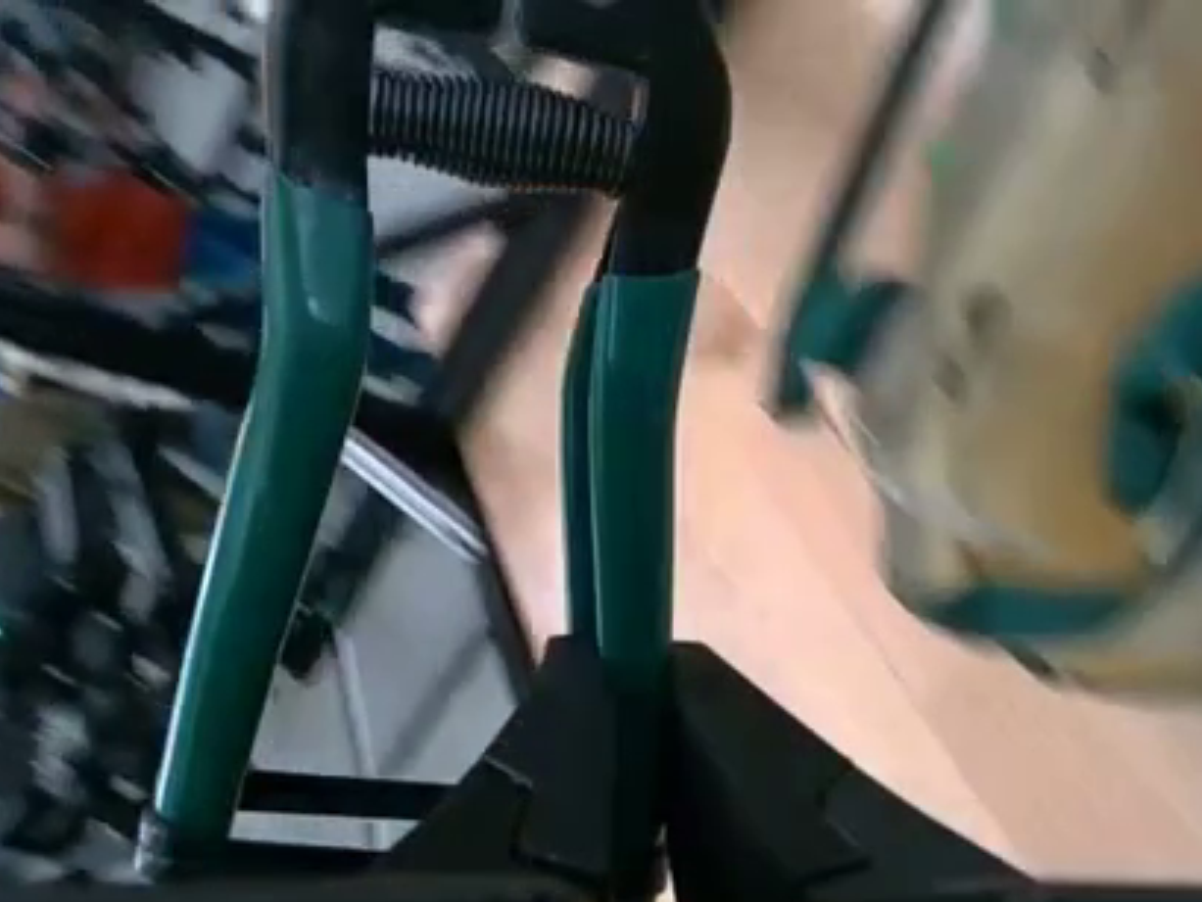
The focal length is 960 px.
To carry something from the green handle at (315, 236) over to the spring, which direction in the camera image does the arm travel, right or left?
right
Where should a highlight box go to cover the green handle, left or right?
left
